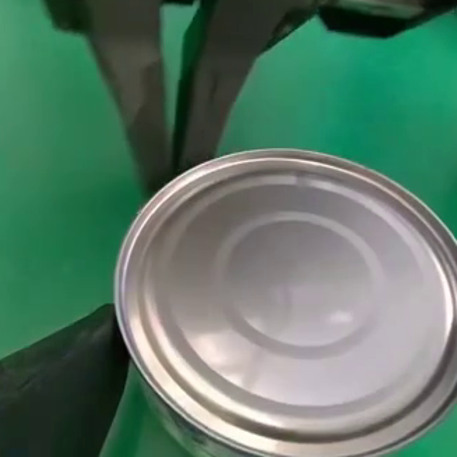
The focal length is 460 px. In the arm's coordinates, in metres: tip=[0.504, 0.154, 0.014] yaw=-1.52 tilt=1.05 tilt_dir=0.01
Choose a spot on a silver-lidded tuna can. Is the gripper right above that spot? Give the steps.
Silver-lidded tuna can: pixel (294, 305)
Where the gripper would land: (301, 320)
Offset right in the image ≈ -0.003 m
Offset up in the image ≈ -0.002 m
Image right, in the arm's axes = (cos(yaw), sin(yaw)) = (cos(-1.52), sin(-1.52)) = (0.051, -0.999)
Image up, in the arm's axes = (-sin(yaw), cos(yaw)) = (0.999, 0.051)
Move = offset right · image right + offset up · image up = -0.003 · (0.051, -0.999) + (-0.002) · (0.999, 0.051) = (-0.002, 0.003) m
Target = tip + move = (0.504, 0.154) + (-0.002, 0.003) = (0.502, 0.157) m
Length of the move = √((-0.002)² + 0.003²) = 0.004 m
Lined up (within 0.02 m)? 0.004 < 0.02, so yes
